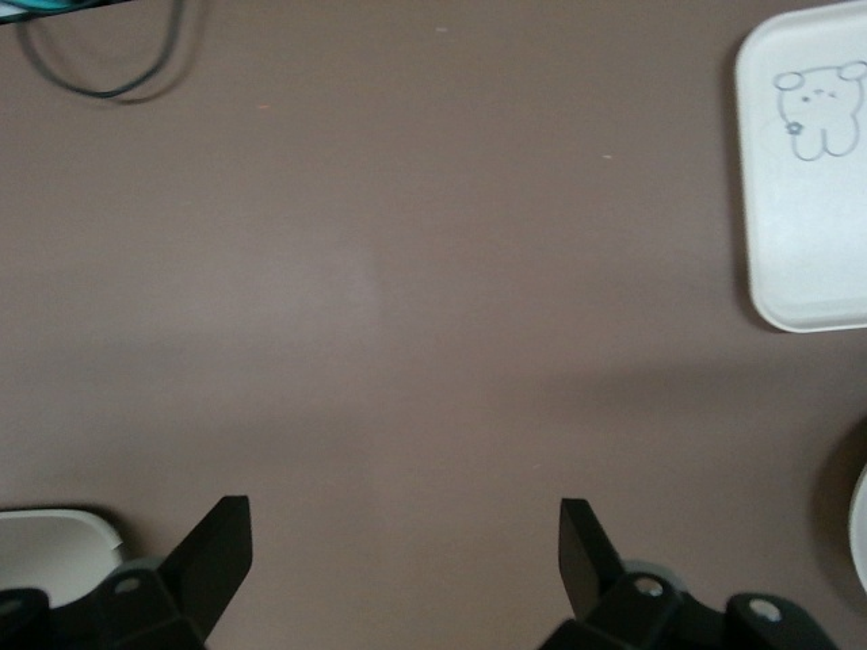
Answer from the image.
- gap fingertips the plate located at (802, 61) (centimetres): 41.6
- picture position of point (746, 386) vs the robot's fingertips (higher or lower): higher
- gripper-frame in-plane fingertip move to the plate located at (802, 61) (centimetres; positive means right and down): 26.5, -23.2
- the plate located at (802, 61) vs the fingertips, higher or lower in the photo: higher
